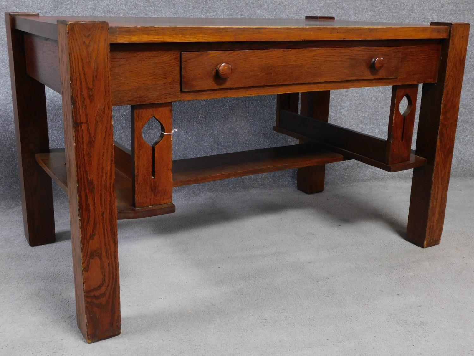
how wide would u say the oak desk at <201, 76> is
Options: 85cm | 54cm | 133cm
Answer: 133cm
What's the physical length of the wooden stretcher rail at <197, 169>?
Options: 96cm | 61cm
Answer: 96cm
the depth at the wooden table top at <237, 28>?
Options: 109cm | 474cm | 227cm
Answer: 227cm
Length of the wooden table top at <237, 28>?
Options: 246cm | 126cm
Answer: 126cm
Out of the wooden drawer at <285, 66> and the square wooden leg at <91, 175>, which has the greater longest dimension?
Options: the wooden drawer | the square wooden leg
Answer: the square wooden leg
